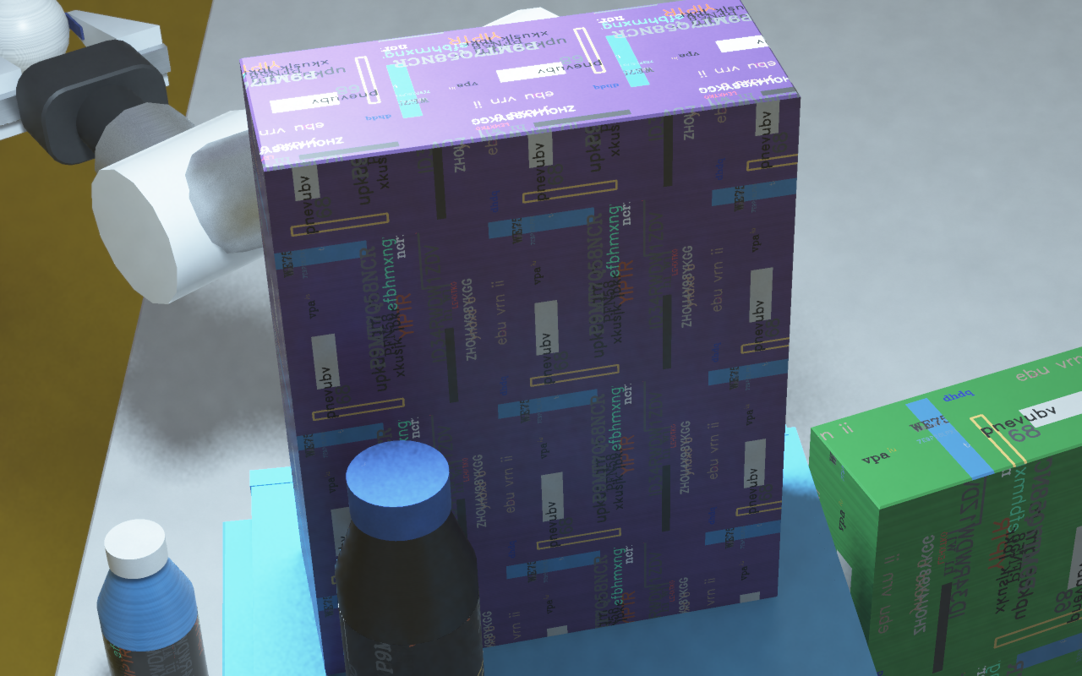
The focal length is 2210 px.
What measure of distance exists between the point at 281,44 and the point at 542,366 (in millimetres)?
1134

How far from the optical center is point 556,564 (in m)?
0.736

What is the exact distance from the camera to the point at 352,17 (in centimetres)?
180.6

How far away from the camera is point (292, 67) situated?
0.669m

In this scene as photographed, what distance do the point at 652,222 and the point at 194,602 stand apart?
0.535m

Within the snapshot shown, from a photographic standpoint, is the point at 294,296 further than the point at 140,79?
No

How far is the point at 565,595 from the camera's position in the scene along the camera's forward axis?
74.5 cm

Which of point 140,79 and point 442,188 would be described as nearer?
point 442,188

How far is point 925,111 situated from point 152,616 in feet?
2.626

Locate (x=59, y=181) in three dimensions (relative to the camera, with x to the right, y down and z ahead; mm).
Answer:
(-599, -195, 2747)

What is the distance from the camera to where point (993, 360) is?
1412 millimetres

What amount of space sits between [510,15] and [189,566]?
427 millimetres

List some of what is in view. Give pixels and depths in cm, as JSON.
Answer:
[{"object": "bottle", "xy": [148, 607], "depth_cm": 110.1}]

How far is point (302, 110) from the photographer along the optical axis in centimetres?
64.9

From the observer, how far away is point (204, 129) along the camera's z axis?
1155mm

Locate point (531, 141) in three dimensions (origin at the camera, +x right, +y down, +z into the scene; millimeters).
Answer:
(-3, -57, 637)

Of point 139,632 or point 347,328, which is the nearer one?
point 347,328

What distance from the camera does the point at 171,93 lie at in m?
2.913
